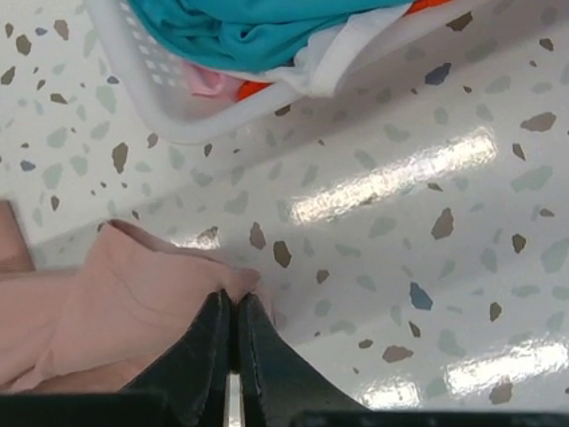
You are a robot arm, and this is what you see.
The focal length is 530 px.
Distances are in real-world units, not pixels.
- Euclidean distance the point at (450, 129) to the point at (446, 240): 7.6cm
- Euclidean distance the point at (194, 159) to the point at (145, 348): 15.0cm
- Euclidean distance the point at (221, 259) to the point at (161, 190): 7.4cm
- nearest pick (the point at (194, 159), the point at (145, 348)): the point at (145, 348)
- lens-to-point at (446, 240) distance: 37.3cm
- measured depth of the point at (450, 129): 37.4cm
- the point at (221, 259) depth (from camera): 40.8cm
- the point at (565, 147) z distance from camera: 35.9cm
